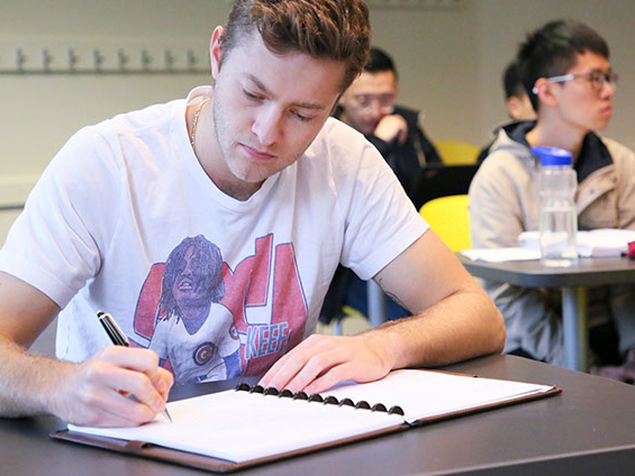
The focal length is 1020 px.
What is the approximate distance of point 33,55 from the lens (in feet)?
15.6

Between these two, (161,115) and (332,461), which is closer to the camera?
(332,461)

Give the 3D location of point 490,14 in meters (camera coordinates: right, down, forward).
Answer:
(1.02, -1.32, 5.99)

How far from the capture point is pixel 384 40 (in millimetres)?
5723

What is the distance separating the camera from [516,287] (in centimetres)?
286

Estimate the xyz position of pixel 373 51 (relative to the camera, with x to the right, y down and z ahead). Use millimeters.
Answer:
(254, -847, 4606)

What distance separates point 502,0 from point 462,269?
4.65 m

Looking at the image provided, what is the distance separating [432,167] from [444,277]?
2.42 metres

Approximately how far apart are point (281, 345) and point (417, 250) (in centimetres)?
28

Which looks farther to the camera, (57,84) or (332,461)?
(57,84)

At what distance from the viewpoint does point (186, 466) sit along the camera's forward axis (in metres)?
0.96

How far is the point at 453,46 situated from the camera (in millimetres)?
5921

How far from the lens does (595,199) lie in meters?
3.02

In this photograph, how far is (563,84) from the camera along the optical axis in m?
3.21

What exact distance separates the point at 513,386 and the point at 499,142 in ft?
6.45

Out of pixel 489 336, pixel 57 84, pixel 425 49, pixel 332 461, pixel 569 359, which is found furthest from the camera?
pixel 425 49

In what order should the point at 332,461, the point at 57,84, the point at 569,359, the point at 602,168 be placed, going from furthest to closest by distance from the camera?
1. the point at 57,84
2. the point at 602,168
3. the point at 569,359
4. the point at 332,461

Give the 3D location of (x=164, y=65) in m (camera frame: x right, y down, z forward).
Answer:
(-0.76, -0.86, 5.08)

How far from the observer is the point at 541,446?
100cm

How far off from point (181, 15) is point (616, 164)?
275 centimetres

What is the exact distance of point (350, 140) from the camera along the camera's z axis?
177cm

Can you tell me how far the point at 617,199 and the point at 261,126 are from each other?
191 centimetres

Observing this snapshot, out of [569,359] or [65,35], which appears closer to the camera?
[569,359]
